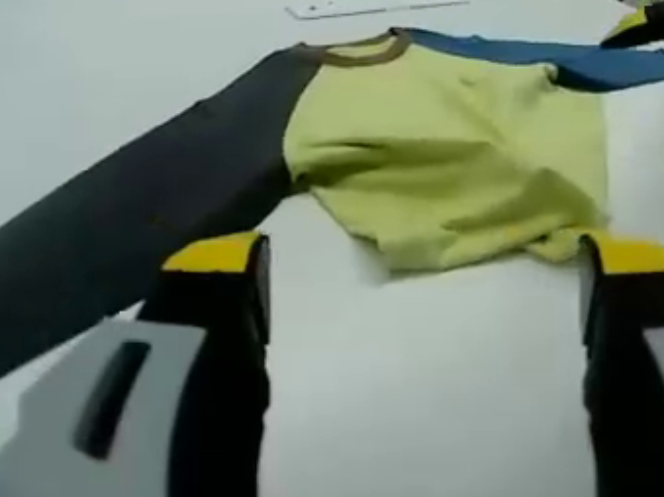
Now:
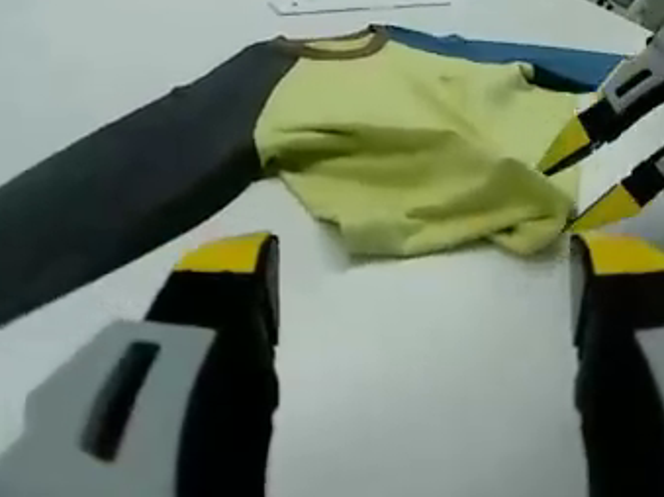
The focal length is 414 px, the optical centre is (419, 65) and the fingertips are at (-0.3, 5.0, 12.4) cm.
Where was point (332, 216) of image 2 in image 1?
[368, 232]
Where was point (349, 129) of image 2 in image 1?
[380, 142]
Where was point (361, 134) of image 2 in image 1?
[392, 146]
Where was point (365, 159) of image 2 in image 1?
[394, 171]
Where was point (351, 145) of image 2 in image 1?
[381, 158]
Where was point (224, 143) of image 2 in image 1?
[252, 159]
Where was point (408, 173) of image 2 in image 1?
[439, 184]
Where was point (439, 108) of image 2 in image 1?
[466, 114]
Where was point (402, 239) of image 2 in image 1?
[439, 252]
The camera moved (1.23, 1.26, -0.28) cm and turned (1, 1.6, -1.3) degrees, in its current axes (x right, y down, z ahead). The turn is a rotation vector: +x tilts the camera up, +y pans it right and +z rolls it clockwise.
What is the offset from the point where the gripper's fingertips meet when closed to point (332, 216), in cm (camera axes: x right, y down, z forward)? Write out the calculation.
In image 1: (368, 232)
Lens distortion: small
Corrected for the turn = (368, 232) rotated by (-1, -1.6, 1.3) degrees = (352, 240)
Shift in y = 240 - 216 = 24 px
Pixels from centre = 240 - 65 = 175 px
Depth = (focal length * move down - pixels from centre * move ahead) / shift = (414 * 1.26 - 175 * (-0.28)) / 24 = (521.64 - (-49)) / 24 = 570.64 / 24 = 23.8 cm
Right of the camera ≈ -5.4 cm
Down from the camera ≈ 9.3 cm
From the fingertips = (right, down, depth) - fingertips = (-5.4, 9.3, 23.8) - (-0.3, 5.0, 12.4) = (-5.1, 4.3, 11.4) cm
Between the fingers? no
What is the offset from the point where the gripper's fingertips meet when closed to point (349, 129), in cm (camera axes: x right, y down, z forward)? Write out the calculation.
In image 1: (380, 142)
Lens distortion: small
Corrected for the turn = (380, 142) rotated by (-1, -1.6, 1.3) degrees = (366, 149)
Shift in y = 149 - 129 = 20 px
Pixels from centre = 149 - 65 = 84 px
Depth = (focal length * move down - pixels from centre * move ahead) / shift = (414 * 1.26 - 84 * (-0.28)) / 20 = (521.64 - (-23.52)) / 20 = 545.16 / 20 = 27.3 cm
Right of the camera = (x - centre x) * depth / focal length = (349 - 419) * 27.3 / 414 = -4.6 cm
Down from the camera = (y - centre y) * depth / focal length = (129 - 65) * 27.3 / 414 = 4.2 cm
From the fingertips = (right, down, depth) - fingertips = (-4.6, 4.2, 27.3) - (-0.3, 5.0, 12.4) = (-4.3, -0.8, 14.9) cm
Between the fingers? no
